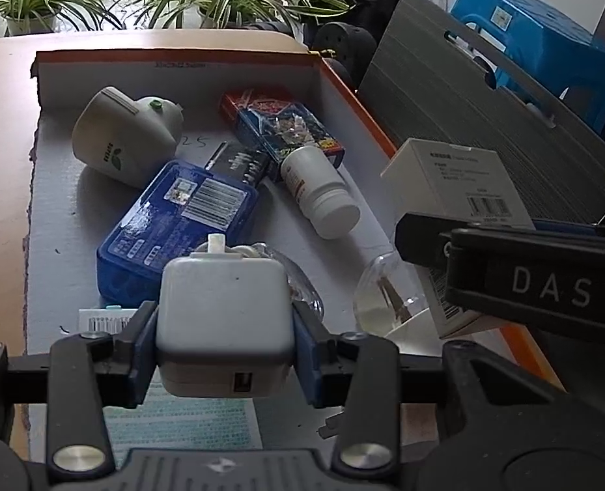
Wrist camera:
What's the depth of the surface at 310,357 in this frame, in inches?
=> 4.4
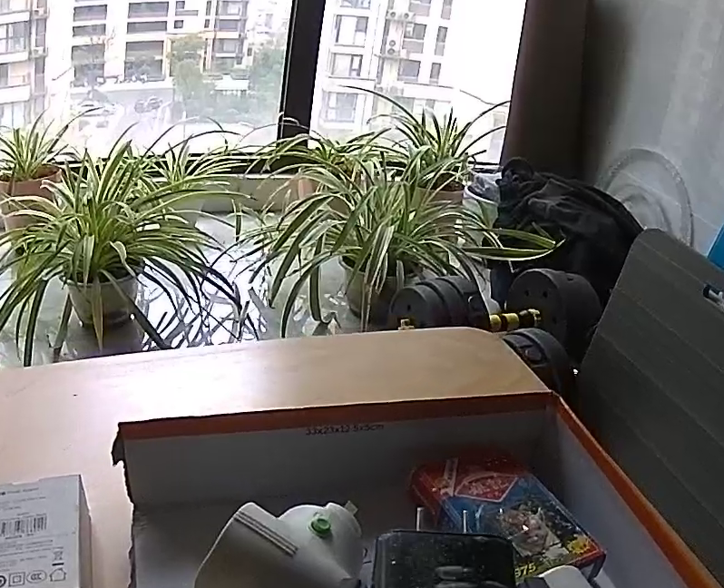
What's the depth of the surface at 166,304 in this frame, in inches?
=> 44.6
